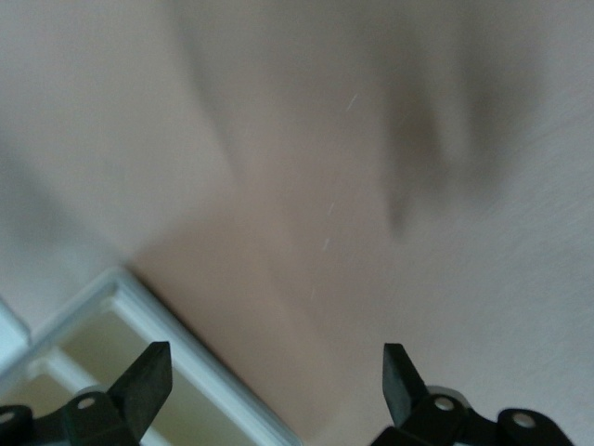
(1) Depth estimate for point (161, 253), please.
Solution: 30.4 cm
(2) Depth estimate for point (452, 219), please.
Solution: 17.0 cm
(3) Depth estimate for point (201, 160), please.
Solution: 22.2 cm
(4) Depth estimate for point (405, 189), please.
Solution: 17.2 cm
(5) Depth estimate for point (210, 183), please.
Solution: 23.0 cm
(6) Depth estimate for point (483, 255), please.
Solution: 17.3 cm
